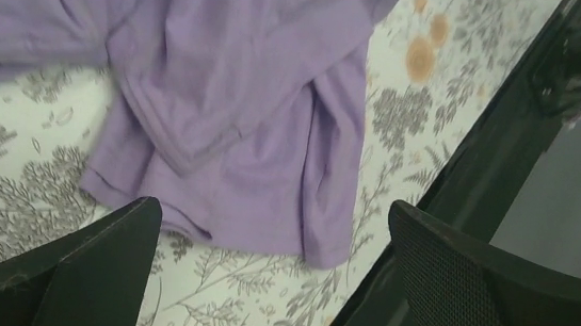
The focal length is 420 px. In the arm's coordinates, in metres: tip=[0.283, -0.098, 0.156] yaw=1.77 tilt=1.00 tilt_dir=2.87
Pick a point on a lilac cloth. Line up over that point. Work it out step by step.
Lilac cloth: at (232, 11)
Going straight down, the gripper lands at: (173, 187)
Offset right in the picture ≈ 0.027 m
Offset up in the picture ≈ 0.095 m
Picture right, in the arm's axes = (cos(yaw), sin(yaw)) = (cos(1.77), sin(1.77)) = (-0.198, 0.980)
Picture up, in the arm's axes = (-sin(yaw), cos(yaw)) = (-0.980, -0.198)
Move = offset right × picture right + offset up × picture up = 0.027 × (-0.198, 0.980) + 0.095 × (-0.980, -0.198) = (-0.098, 0.008) m
Target = tip + move = (0.283, -0.098) + (-0.098, 0.008) = (0.185, -0.090) m
Distance to move = √((-0.098)² + 0.008²) = 0.098 m
Already lined up (within 0.02 m)? 0.098 ≥ 0.02, so no
